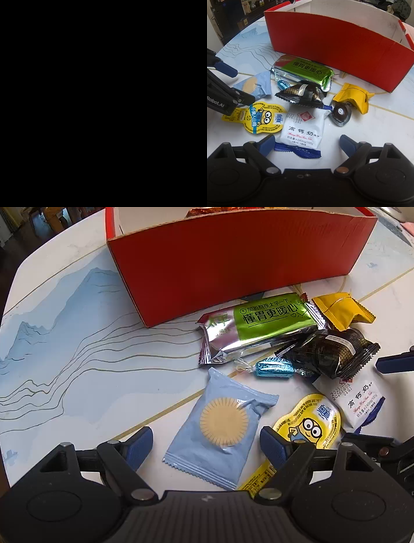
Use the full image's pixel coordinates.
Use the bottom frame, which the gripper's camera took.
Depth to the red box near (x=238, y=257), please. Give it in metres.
around 0.159 metres
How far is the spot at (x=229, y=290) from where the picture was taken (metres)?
around 0.199 metres
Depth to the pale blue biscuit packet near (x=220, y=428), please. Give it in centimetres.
around 15.4 centimetres
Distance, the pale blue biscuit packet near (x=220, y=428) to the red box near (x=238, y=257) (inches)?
around 5.4 inches
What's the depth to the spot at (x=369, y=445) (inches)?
around 4.8 inches
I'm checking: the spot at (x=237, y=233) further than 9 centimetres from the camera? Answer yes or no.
yes
